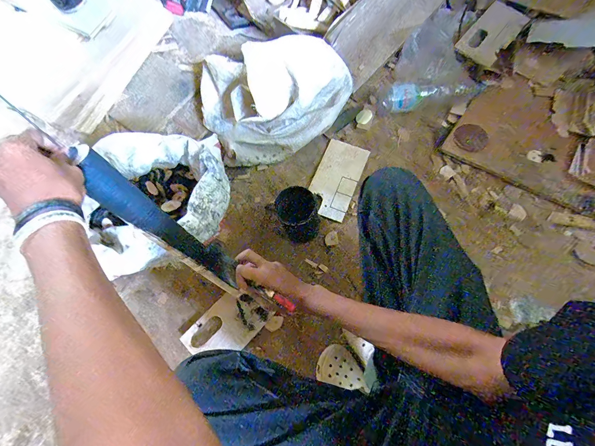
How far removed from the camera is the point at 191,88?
0.965 metres

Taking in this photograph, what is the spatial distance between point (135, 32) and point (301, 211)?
94.1 cm

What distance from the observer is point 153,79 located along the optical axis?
0.975 metres

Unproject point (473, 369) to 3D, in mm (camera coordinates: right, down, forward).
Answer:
(214, 179, 335)

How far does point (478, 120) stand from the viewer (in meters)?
0.892

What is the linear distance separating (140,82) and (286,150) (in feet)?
1.976

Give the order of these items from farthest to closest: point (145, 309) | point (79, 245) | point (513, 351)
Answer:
point (145, 309)
point (513, 351)
point (79, 245)

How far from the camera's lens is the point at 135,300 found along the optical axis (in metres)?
0.716

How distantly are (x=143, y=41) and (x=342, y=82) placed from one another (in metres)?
0.798

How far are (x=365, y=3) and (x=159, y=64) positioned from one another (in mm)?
728

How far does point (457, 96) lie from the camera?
876 mm

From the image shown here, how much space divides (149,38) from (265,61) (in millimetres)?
599

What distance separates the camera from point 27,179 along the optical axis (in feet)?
0.882

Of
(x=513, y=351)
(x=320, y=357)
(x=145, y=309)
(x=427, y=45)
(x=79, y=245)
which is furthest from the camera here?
(x=427, y=45)

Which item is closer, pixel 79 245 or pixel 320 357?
pixel 79 245

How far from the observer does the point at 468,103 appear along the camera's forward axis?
0.894 metres

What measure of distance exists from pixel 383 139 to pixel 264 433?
0.813 m

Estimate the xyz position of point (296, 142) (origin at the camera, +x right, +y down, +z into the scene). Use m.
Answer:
(-0.003, -0.245, 0.842)

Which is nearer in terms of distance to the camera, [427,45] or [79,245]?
[79,245]

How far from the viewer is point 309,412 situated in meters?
0.359

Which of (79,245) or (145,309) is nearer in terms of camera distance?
(79,245)

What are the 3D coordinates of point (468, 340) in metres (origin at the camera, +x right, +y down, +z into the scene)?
(0.217, 0.149, 0.349)

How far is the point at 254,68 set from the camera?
75.7 centimetres
